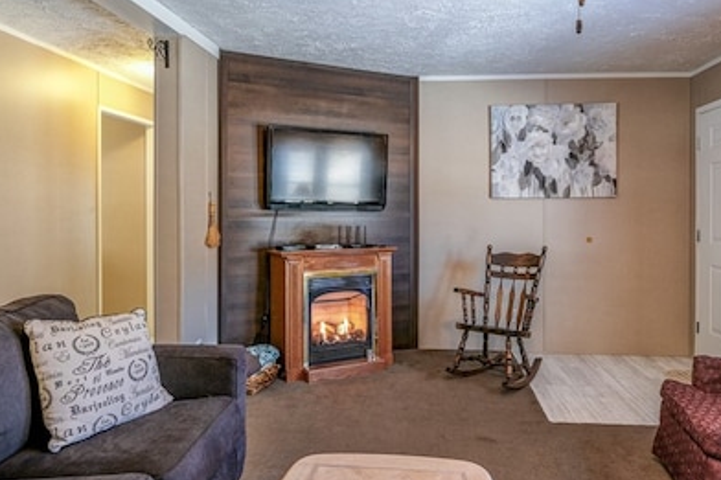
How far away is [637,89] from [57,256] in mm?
4956

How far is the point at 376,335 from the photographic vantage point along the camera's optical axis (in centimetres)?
393

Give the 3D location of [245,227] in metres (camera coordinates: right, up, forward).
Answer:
(-0.88, 0.11, 3.94)

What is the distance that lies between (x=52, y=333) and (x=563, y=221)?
12.3 ft

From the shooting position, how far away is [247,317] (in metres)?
3.95

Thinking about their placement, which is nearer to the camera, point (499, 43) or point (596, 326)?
point (499, 43)

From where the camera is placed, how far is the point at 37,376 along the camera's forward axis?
184 cm

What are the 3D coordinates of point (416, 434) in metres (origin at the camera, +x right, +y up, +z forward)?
(0.32, -1.07, 2.79)

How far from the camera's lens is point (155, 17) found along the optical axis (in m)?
2.90

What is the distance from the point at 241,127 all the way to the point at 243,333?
1594 mm

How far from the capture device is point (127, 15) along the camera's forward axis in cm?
288

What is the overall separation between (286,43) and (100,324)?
94.3 inches

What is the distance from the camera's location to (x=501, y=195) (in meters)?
4.31

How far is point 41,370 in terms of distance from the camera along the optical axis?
1836 mm

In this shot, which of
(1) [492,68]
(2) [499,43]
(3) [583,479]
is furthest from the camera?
(1) [492,68]

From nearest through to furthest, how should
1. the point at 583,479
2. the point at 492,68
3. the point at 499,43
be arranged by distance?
the point at 583,479 → the point at 499,43 → the point at 492,68

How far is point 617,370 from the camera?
382 cm

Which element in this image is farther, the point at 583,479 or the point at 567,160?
the point at 567,160

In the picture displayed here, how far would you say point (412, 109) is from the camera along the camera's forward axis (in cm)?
435

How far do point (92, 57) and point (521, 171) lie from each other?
12.2 ft

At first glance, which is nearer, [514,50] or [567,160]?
[514,50]

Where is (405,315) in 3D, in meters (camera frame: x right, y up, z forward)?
(0.42, -0.66, 4.45)

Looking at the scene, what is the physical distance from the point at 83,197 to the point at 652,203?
483 centimetres
